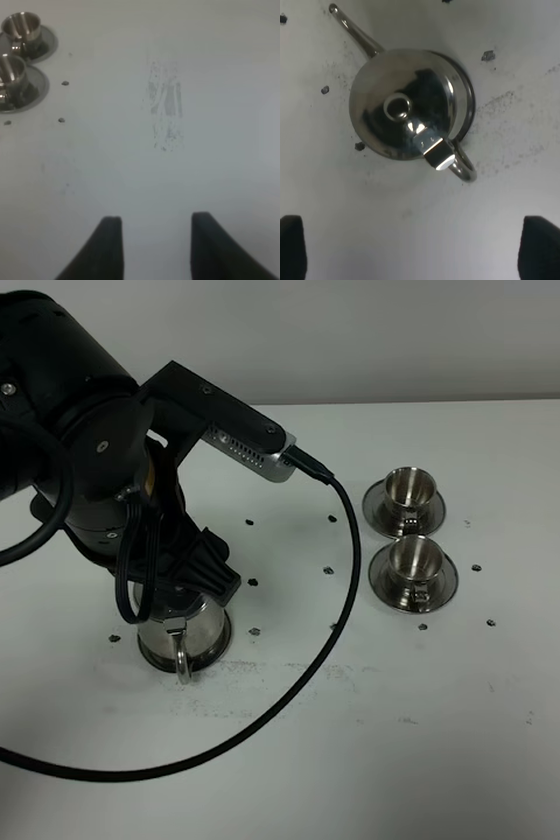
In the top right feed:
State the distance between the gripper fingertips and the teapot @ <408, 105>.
10.6 cm.
